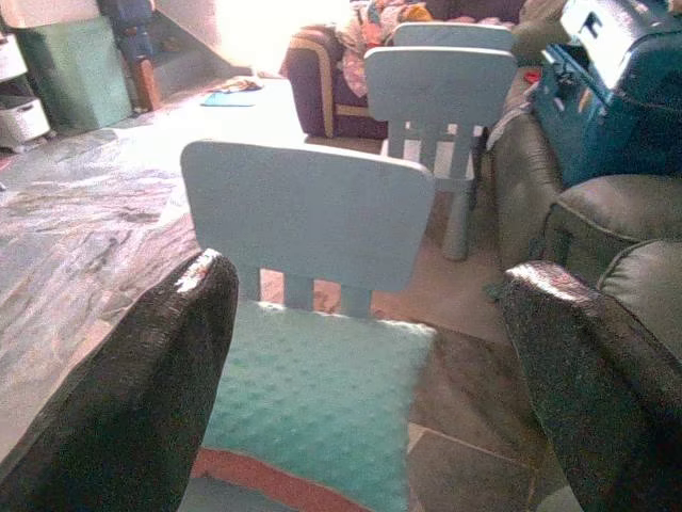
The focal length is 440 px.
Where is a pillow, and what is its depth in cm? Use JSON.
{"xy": [315, 400], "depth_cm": 48.6}
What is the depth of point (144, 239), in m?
1.55
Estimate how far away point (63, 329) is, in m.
1.21
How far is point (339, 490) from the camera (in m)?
0.46
